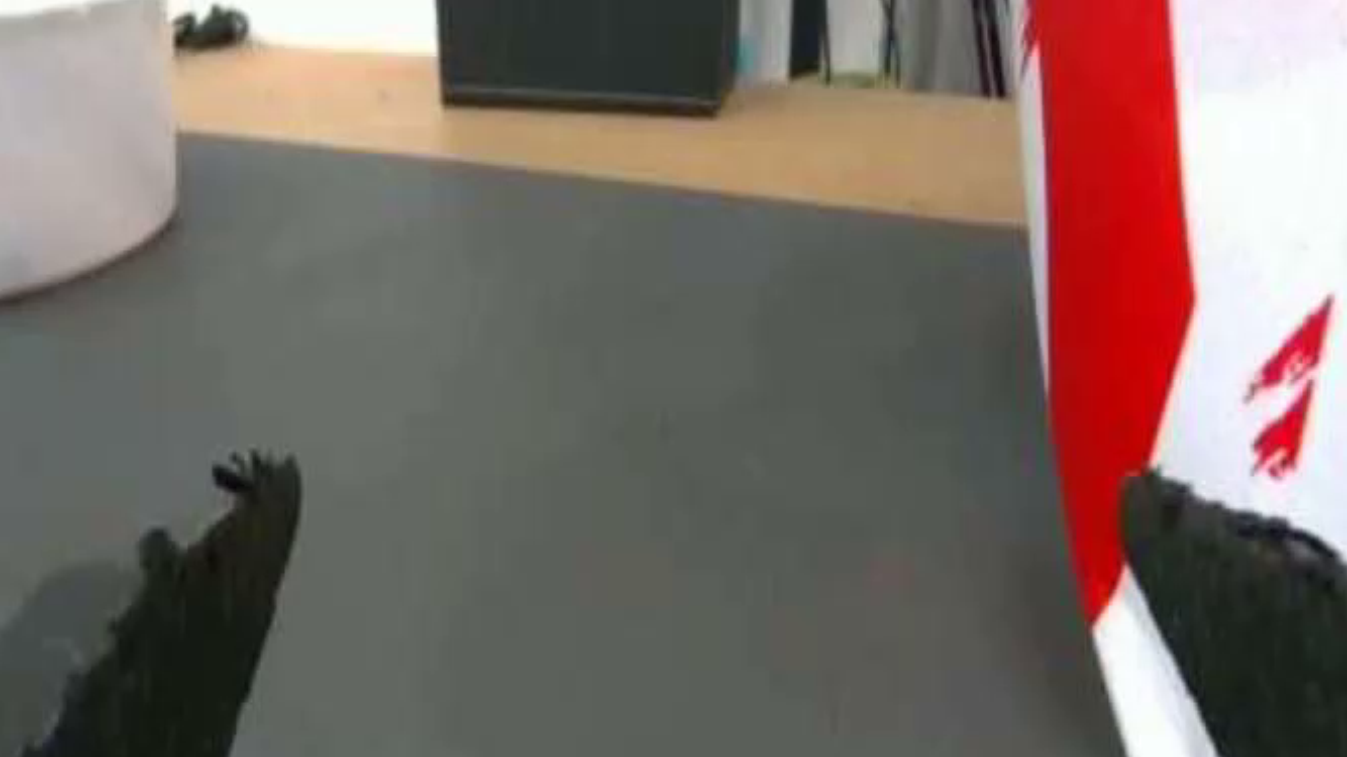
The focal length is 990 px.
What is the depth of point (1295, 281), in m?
0.17
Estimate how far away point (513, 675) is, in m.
0.28
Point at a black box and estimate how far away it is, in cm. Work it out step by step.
Position in the image: (566, 5)
Endpoints: (439, 11), (738, 11)
Size in pixels = 738 - 439 = 299 px
True size ≈ 20.9 cm
Distance from the camera = focal length × true size / size in pixels = 990 × 20.9 / 299 = 69.2 cm
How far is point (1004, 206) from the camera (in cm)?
56.5
